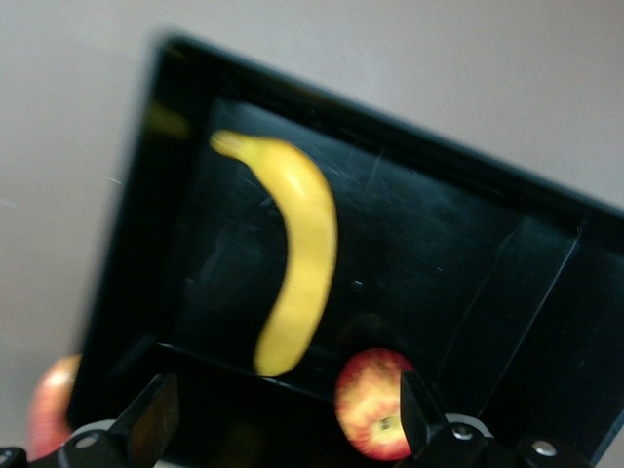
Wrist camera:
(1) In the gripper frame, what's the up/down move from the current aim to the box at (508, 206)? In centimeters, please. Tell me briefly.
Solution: Estimate: 7.6 cm up.
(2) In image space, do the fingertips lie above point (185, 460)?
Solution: Yes.
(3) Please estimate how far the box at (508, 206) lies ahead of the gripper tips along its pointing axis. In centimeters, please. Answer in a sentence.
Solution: It's 13.6 cm.
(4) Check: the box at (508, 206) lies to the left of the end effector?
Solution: no
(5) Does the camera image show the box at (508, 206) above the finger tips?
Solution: Yes.
